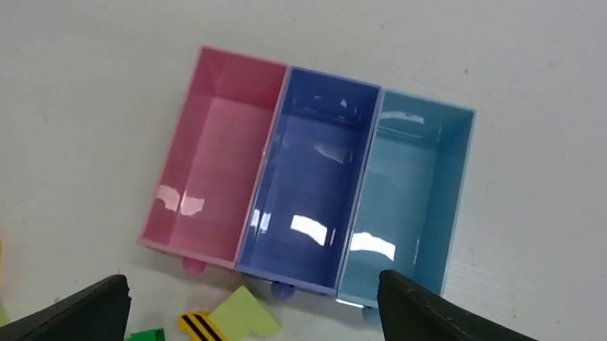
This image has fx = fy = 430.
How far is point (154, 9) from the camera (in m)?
0.433
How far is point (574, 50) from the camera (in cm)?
42.0
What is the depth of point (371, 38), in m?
0.424
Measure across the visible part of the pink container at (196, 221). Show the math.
Real size ≈ 17.0 cm
Edges: (183, 260), (249, 57)
Size in pixels = √((249 − 183)² + (260 − 57)²) = 213 px
